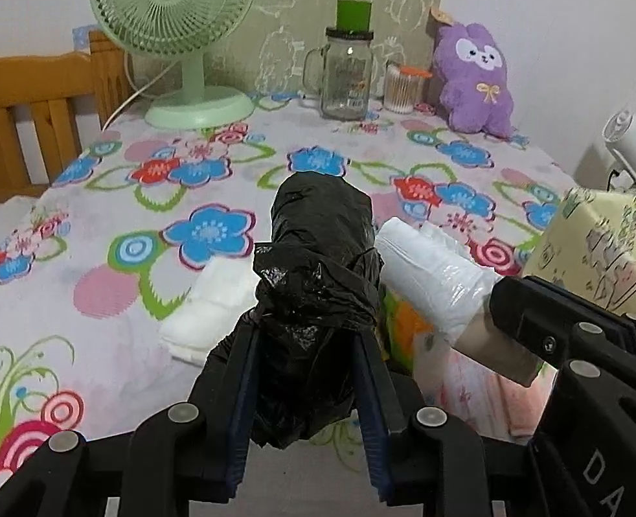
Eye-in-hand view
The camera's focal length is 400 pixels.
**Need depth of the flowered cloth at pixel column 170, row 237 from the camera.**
33.2 centimetres.

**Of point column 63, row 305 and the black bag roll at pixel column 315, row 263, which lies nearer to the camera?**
The black bag roll at pixel column 315, row 263.

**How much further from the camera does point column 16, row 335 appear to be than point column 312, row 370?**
11.7 centimetres.

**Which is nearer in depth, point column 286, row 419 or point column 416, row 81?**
Point column 286, row 419.

